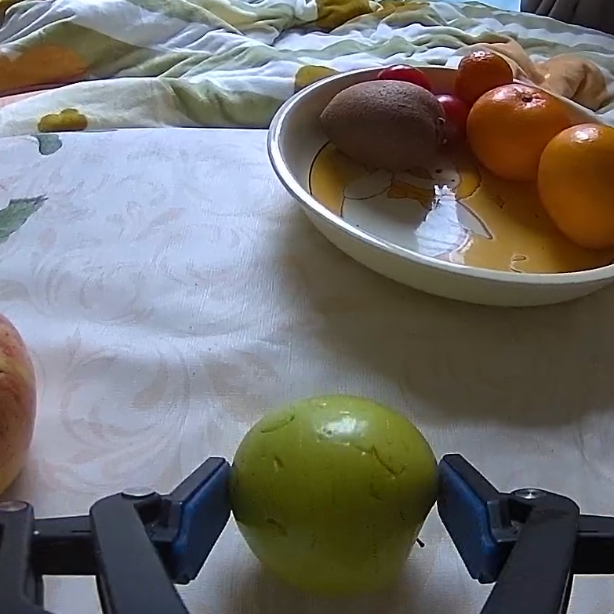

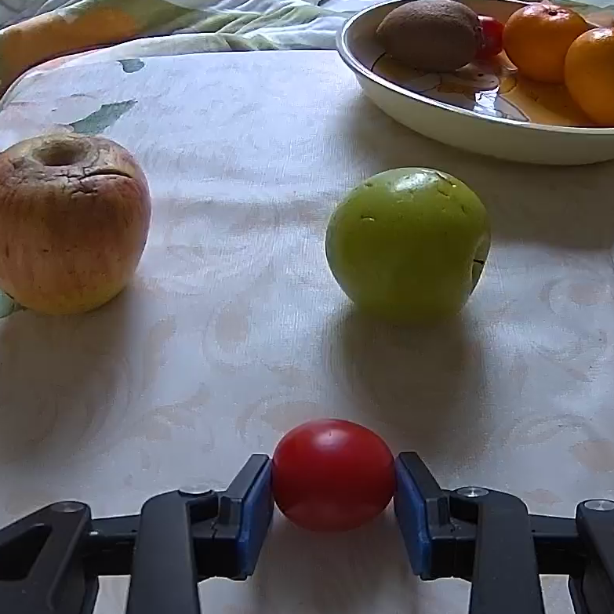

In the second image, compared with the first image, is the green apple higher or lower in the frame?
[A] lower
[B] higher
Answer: B
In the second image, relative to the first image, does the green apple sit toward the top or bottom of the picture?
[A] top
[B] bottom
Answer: A
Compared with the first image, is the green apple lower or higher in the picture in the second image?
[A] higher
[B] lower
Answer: A
